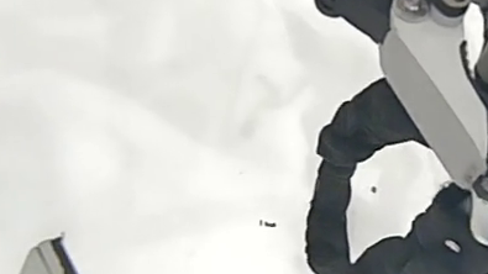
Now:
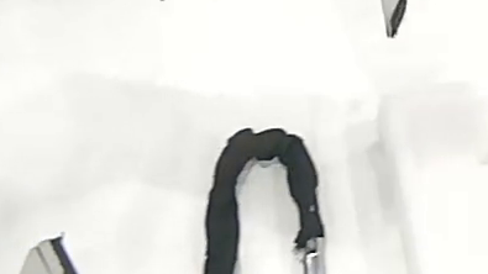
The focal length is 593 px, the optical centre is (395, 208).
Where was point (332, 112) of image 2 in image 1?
hidden
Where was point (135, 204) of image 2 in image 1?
[188, 122]
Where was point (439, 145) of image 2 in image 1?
out of view
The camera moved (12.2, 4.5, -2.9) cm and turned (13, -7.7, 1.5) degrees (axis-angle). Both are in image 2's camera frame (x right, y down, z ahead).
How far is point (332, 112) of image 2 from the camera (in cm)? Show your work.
Same point in image 1: hidden, so can't triangulate
Depth ≈ 53.2 cm
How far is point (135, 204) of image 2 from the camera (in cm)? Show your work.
Same point in image 1: (188, 122)
Lens distortion: small
Corrected for the turn = (188, 122) rotated by (-13, 7.7, -1.5) degrees = (275, 262)
Disparity in x = 275 - 135 = 140 px
Pixels from centre = 275 - 395 = -120 px
Depth = (focal length × move right - pixels from centre × move ahead) / disparity = (593 × 12.2 - (-120) × (-2.9)) / 140 = (7234.6 - 348) / 140 = 6886.6 / 140 = 49.2 cm
